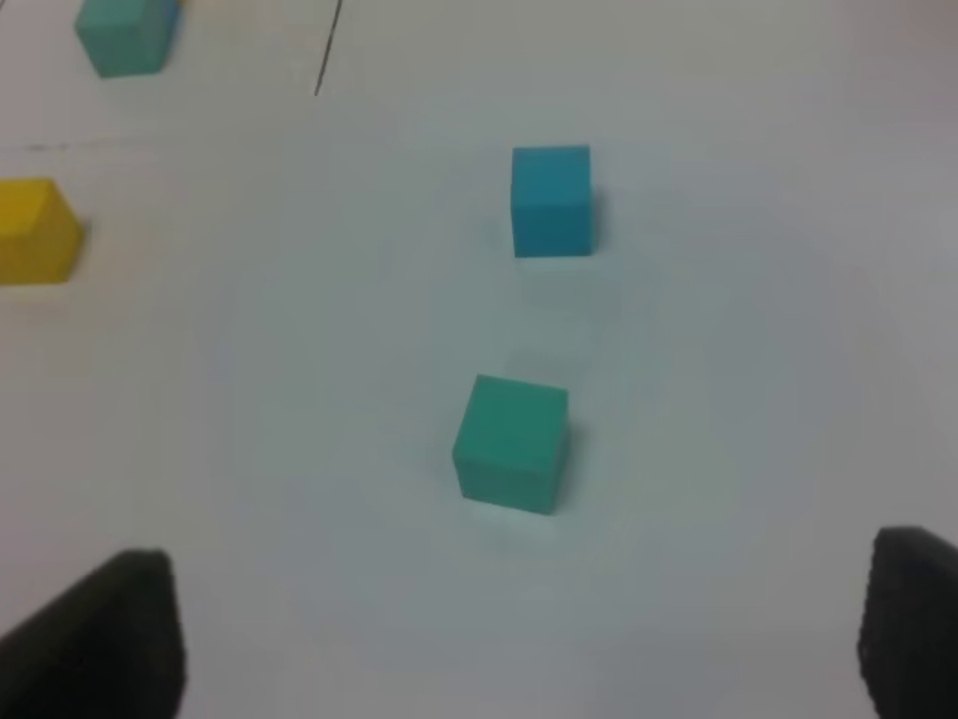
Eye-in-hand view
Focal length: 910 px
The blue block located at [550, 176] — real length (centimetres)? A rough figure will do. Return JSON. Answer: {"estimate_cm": 5}
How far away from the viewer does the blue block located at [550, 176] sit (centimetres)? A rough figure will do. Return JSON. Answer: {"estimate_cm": 45}
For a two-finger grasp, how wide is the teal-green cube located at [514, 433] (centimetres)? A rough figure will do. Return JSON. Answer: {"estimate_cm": 4}
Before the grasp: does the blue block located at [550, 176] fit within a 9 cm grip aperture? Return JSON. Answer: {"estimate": true}
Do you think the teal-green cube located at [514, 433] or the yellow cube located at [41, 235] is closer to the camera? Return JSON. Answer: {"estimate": "teal-green cube"}
